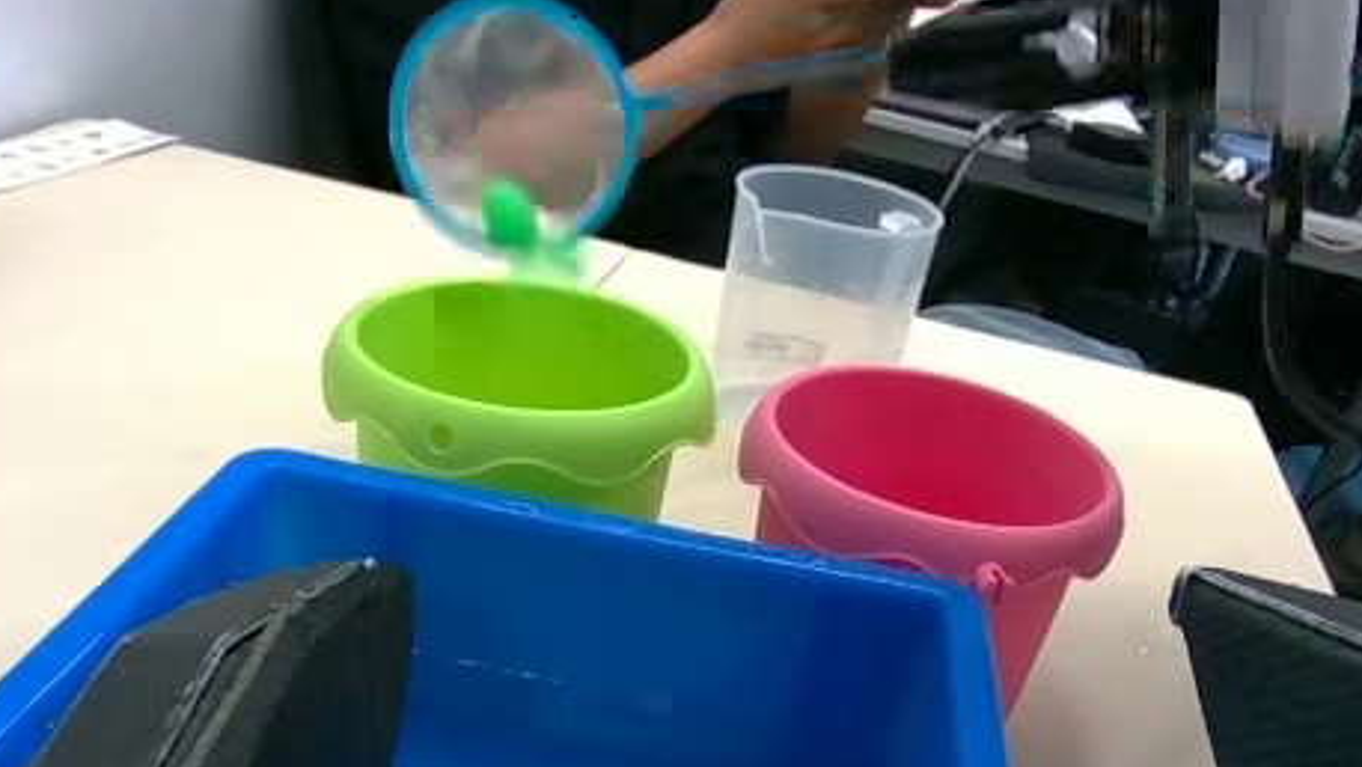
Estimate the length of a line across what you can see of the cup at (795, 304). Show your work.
Physical size ≈ 9.4 cm
Edges: (720, 294), (909, 321)
Size in the image = √((909 - 720)² + (321 - 294)²) = 191 px
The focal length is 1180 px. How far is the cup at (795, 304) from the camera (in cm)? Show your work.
Depth = focal length × physical size / size in the image = 1180 × 9.4 / 191 = 58.1 cm
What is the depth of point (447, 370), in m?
0.41
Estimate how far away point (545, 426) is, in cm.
32.9
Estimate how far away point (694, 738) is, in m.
0.33
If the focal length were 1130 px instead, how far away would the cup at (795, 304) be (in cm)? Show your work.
Depth = focal length × physical size / size in the image = 1130 × 9.4 / 191 = 55.6 cm
